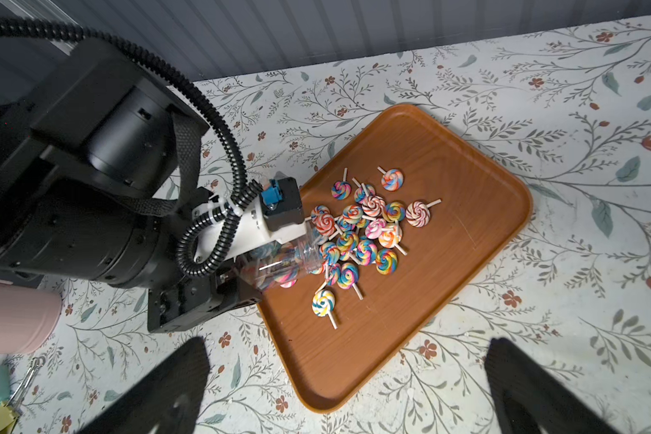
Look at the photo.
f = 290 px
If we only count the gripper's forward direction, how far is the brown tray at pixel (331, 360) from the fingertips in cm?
That'd be 12.9 cm.

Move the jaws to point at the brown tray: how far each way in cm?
Move the gripper 2.2 cm left and 18.9 cm down.

